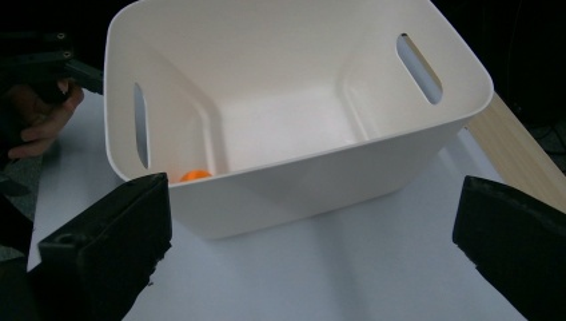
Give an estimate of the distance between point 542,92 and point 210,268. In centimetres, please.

roughly 145.3 cm

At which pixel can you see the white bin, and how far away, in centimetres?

294,166, 17.4 cm

